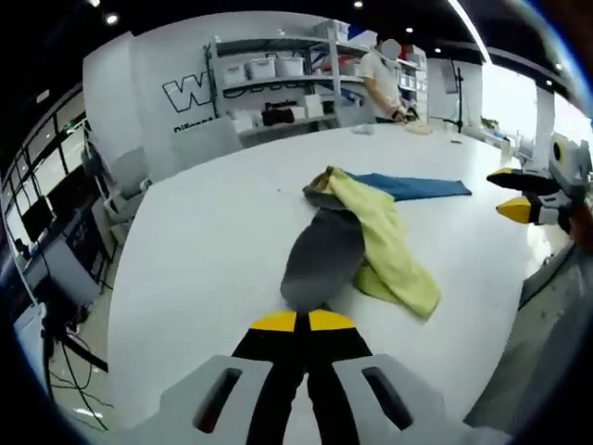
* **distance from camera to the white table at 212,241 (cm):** 37.1
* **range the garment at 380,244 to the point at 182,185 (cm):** 72.5
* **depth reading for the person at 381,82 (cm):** 123.1
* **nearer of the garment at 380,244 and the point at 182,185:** garment at 380,244
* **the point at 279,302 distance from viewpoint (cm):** 25.1
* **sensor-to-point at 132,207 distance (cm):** 139.6
